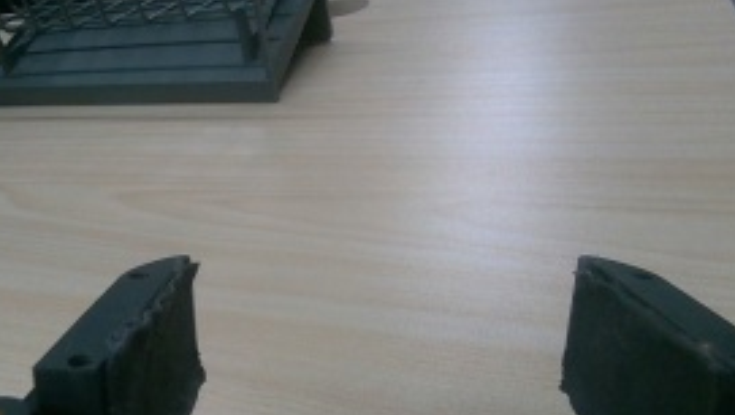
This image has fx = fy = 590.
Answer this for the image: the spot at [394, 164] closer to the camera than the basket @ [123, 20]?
Yep
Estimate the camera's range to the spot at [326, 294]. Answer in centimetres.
~19.5 centimetres
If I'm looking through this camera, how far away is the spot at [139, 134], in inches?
~12.2 inches
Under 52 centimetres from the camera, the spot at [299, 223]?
Yep
